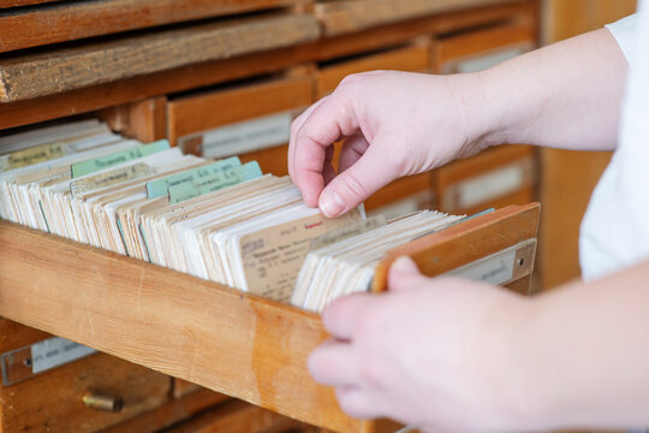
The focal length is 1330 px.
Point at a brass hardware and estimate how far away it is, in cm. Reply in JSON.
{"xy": [102, 402], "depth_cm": 104.0}
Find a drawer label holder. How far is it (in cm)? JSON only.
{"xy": [500, 265], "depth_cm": 82.7}
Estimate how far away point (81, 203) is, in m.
0.895
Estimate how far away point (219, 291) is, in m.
0.818
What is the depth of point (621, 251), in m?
0.728
